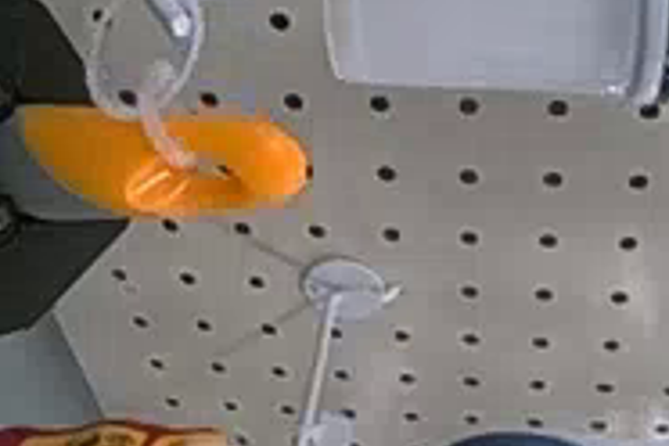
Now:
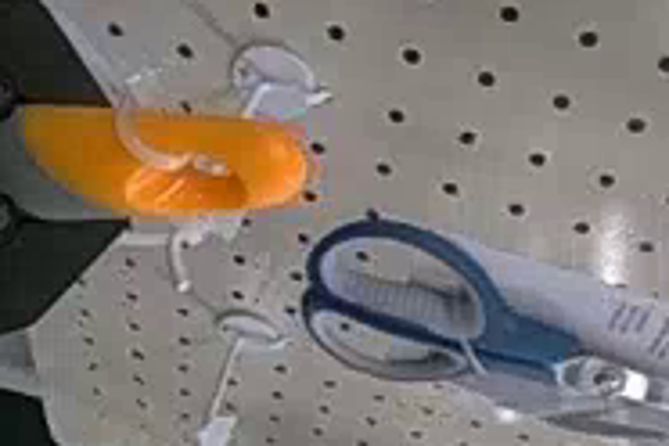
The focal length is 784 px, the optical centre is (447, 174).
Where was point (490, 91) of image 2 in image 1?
[554, 251]
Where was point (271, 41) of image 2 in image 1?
[333, 254]
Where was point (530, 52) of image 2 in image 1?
[584, 206]
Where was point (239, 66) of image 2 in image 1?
[309, 284]
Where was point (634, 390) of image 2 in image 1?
out of view
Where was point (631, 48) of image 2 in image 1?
out of view
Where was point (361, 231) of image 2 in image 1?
out of view
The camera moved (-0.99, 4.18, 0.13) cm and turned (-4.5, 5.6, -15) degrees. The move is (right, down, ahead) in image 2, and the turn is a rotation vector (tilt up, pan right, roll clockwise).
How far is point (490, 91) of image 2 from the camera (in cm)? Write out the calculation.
In image 1: (554, 251)
Lens distortion: small
Without the rotation = (554, 251) rotated by (4.5, -5.6, 15) degrees = (462, 204)
Shift in y = 204 − 91 = 113 px
Pixels from centre = 204 − 174 = 30 px
Depth = (focal length × move down − pixels from centre × move ahead) / shift = (784 × 4.18 − 30 × 0.13) / 113 = (3277.12 − 3.9) / 113 = 3273.22 / 113 = 29.0 cm
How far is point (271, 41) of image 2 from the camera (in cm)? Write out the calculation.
In image 1: (333, 254)
Lens distortion: small
Without the rotation = (333, 254) rotated by (4.5, -5.6, 15) degrees = (246, 151)
Shift in y = 151 − 41 = 110 px
Pixels from centre = 151 − 174 = -23 px
Depth = (focal length × move down − pixels from centre × move ahead) / shift = (784 × 4.18 − (-23) × 0.13) / 110 = (3277.12 − (-2.99)) / 110 = 3280.11 / 110 = 29.8 cm
